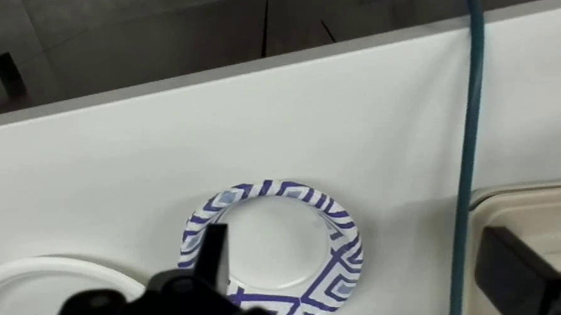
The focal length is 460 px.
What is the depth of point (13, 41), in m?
1.173
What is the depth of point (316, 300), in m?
0.418
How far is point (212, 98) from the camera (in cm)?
34.9
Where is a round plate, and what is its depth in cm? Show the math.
Position in the image: (296, 247)
Edges: (194, 212), (357, 280)
Apparent size = √((357 - 194)² + (280 - 212)²) = 177 px
Actual size ≈ 14.9 cm
Distance from the camera = focal length × actual size / apparent size = 460 × 14.9 / 177 = 38.7 cm
